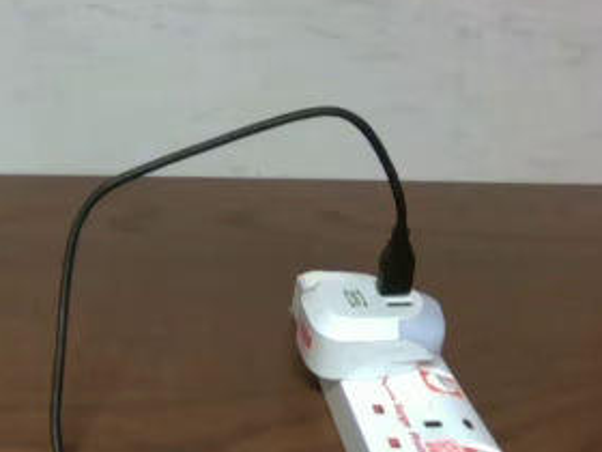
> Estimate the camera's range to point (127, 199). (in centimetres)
The camera is 55.7 cm from point (127, 199).
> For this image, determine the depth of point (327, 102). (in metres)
Roughly 0.635 m from the viewpoint.
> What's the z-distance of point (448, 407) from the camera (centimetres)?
I'd estimate 34.3 cm.
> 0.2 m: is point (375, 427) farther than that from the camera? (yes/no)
Yes.
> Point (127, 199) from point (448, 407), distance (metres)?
It's about 0.318 m.
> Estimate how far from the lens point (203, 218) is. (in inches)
21.2 in from the camera.
